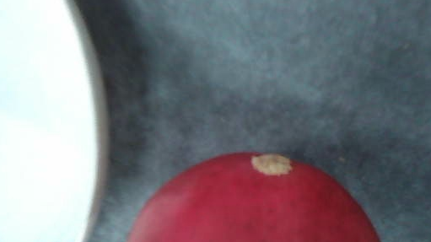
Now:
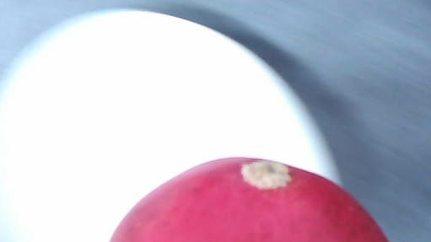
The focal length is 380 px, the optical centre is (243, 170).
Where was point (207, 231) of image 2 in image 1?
moved
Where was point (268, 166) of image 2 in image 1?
moved
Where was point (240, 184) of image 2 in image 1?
moved
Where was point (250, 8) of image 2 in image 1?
out of view
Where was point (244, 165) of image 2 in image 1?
moved
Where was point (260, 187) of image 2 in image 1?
moved
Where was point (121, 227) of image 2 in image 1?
moved
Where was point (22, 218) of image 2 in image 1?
out of view
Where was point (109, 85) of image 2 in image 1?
out of view
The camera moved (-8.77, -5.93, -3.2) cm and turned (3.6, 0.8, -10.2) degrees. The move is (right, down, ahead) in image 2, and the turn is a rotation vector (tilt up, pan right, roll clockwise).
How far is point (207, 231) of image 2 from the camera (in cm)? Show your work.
In image 1: it moved, so can't triangulate
Estimated depth ≈ 6.8 cm
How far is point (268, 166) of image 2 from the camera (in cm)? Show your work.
In image 1: it moved, so can't triangulate
Estimated depth ≈ 8.0 cm
